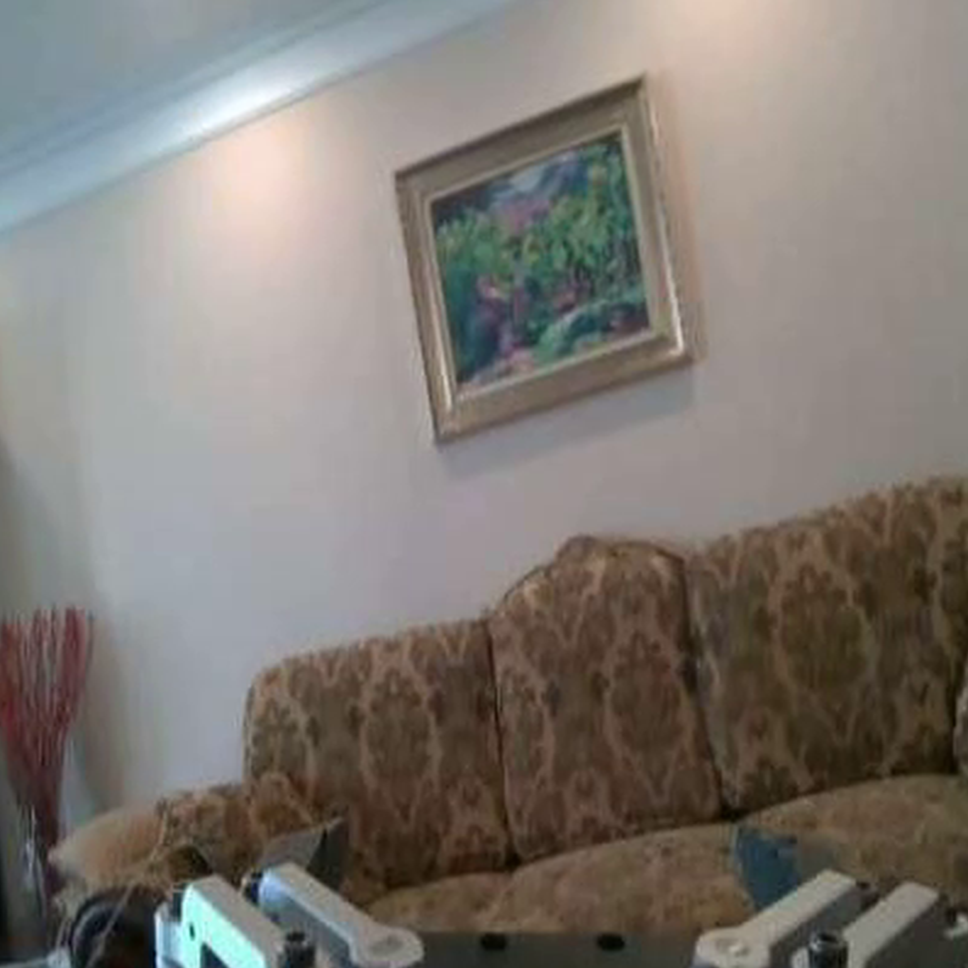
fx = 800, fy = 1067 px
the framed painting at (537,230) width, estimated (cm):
77
